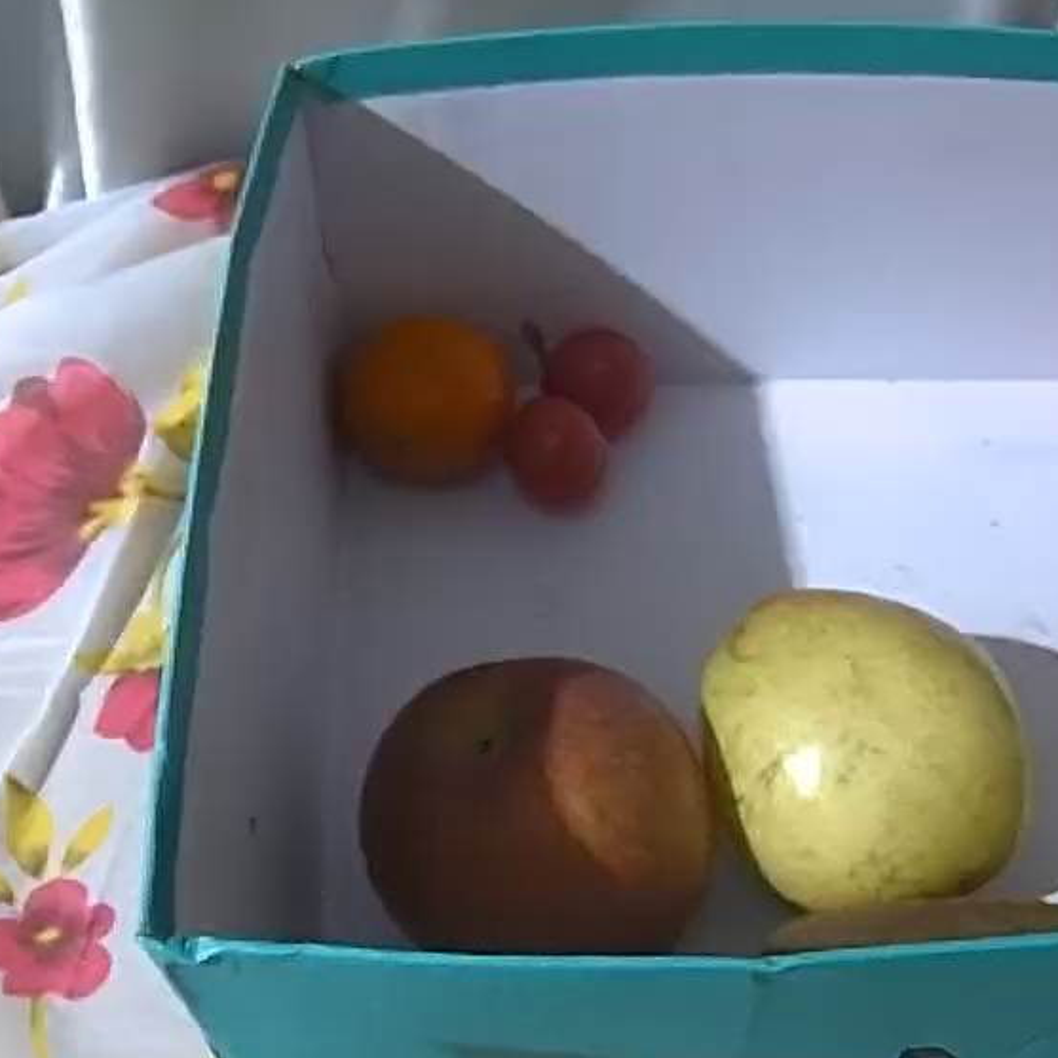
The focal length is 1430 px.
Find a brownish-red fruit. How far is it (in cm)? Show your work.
Position in the image: (532, 804)
Edge pixels: (359, 805), (709, 805)
Apparent size = 709 - 359 = 350 px
True size ~ 6.3 cm
Distance = focal length * true size / apparent size = 1430 * 6.3 / 350 = 25.7 cm
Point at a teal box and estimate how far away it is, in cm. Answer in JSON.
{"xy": [903, 264], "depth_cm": 32.3}
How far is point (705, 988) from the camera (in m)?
0.17
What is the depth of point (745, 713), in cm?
25.5
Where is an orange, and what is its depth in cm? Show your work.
Position in the image: (428, 392)
Edge pixels: (424, 316), (424, 485)
Apparent size = 485 - 316 = 169 px
True size ~ 4.1 cm
Distance = focal length * true size / apparent size = 1430 * 4.1 / 169 = 34.7 cm
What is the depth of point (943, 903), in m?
0.24
